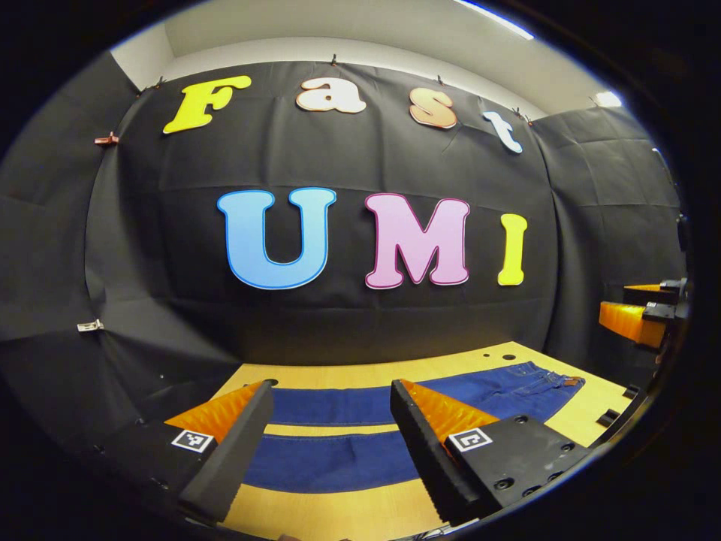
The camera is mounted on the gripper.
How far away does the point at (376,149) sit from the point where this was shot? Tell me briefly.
24.4 in, roughly.
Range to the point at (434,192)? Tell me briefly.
About 26.7 in from the camera.
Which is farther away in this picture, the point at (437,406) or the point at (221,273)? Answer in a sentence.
I think the point at (221,273).
